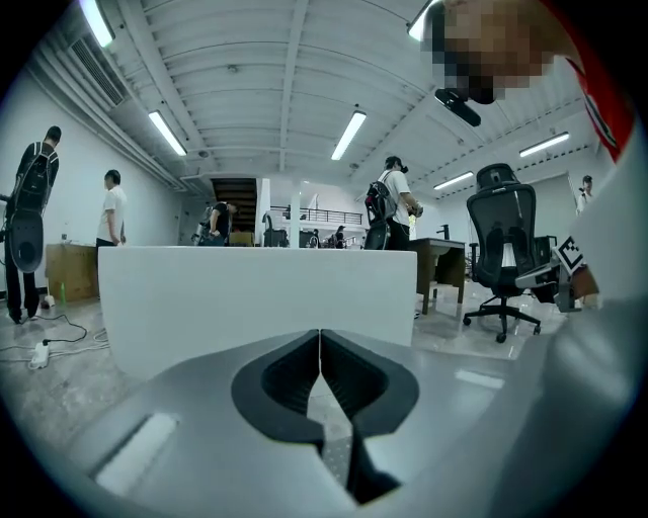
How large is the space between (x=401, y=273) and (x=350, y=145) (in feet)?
10.767

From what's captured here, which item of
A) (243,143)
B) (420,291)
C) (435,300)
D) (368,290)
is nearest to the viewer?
(368,290)

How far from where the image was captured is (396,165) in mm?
1466

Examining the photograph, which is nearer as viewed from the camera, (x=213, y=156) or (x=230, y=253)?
(x=230, y=253)

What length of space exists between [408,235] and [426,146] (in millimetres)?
2768

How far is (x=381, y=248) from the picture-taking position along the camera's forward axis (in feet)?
4.392

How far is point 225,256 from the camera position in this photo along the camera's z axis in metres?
0.429

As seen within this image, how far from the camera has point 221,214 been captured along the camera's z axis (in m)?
2.398

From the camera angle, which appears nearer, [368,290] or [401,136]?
[368,290]

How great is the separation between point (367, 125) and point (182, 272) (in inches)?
129.40

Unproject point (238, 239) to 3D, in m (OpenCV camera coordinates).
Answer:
(-1.969, -0.427, 3.373)

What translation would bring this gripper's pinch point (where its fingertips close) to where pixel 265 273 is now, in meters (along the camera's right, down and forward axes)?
(-0.180, -0.002, 0.348)

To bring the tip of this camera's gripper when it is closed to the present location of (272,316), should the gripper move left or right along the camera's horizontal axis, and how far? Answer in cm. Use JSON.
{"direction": "left", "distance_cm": 16.3}

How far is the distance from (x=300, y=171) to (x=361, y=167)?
1.584 meters

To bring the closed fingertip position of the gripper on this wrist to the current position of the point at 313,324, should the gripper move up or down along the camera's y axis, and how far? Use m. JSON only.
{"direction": "down", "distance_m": 0.174}

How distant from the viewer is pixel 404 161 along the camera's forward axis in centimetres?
310.1

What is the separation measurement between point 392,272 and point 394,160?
5.117ft

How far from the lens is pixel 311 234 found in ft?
12.895

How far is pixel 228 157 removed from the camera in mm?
2926

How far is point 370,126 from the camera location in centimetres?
222.0

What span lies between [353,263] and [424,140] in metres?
3.560

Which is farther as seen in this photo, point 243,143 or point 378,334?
point 243,143

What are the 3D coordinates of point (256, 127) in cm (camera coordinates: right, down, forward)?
(-118.7, -238.6, 219.5)

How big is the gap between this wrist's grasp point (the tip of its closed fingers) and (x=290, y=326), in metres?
0.417

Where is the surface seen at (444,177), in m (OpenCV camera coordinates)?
(3.493, -2.255, 3.335)

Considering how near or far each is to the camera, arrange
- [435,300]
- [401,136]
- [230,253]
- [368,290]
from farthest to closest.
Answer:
[401,136]
[435,300]
[368,290]
[230,253]

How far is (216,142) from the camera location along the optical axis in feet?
7.655
